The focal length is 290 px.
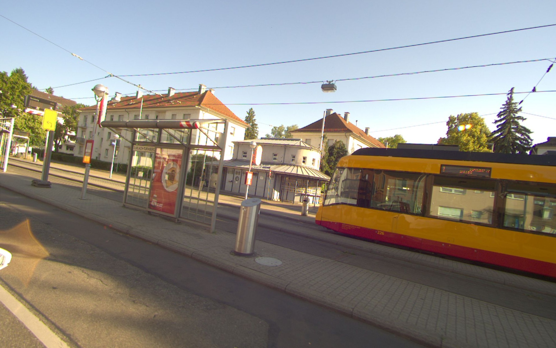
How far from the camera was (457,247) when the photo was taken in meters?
8.24

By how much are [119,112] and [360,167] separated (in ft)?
166

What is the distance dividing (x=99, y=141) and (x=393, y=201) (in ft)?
189

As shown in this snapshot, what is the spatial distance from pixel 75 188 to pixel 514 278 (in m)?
16.8

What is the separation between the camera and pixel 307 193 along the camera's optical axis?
91.0ft

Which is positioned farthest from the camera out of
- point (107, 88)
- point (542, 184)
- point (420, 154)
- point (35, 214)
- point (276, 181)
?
point (276, 181)

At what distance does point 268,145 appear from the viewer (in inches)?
1168

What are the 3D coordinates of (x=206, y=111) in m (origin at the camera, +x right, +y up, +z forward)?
(-10.10, 9.36, 39.44)

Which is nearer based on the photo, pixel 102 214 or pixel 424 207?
pixel 102 214

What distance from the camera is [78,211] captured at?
754cm

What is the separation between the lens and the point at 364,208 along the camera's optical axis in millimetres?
9740

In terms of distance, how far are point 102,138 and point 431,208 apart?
58217mm

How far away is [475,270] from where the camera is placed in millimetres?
7064

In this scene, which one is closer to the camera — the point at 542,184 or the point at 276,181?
the point at 542,184

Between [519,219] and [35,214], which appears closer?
[35,214]

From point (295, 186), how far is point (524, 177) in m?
19.2

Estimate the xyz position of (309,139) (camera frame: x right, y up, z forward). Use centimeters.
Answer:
(478, 646, 4536)

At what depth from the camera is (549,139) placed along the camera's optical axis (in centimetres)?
3888

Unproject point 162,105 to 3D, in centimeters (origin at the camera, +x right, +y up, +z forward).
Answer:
(-1758, 1100, 4311)

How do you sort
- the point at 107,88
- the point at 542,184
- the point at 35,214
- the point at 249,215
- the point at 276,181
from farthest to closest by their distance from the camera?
the point at 276,181 > the point at 107,88 > the point at 542,184 > the point at 35,214 > the point at 249,215

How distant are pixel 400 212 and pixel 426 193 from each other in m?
0.94

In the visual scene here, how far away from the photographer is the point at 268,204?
23780 mm

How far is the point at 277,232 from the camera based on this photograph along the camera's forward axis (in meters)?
9.41
